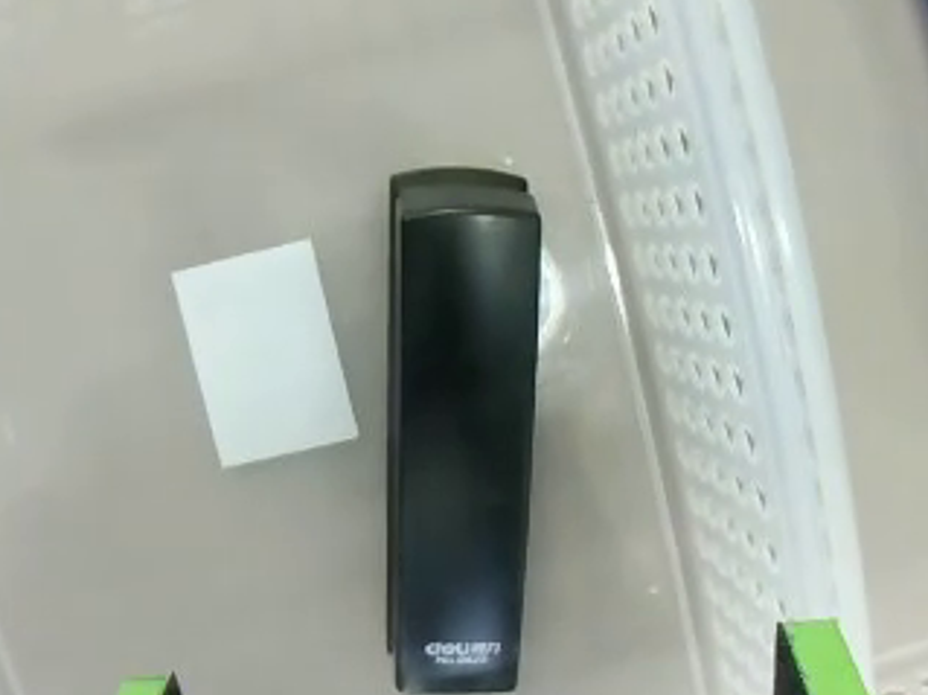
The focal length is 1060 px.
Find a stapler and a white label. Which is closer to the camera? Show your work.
Stapler: pixel (464, 437), depth ≈ 21.5 cm
White label: pixel (263, 353), depth ≈ 25.6 cm
Depths: 21.5 < 25.6
Answer: stapler
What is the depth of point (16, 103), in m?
0.246
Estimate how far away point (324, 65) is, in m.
0.247
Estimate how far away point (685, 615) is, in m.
0.268
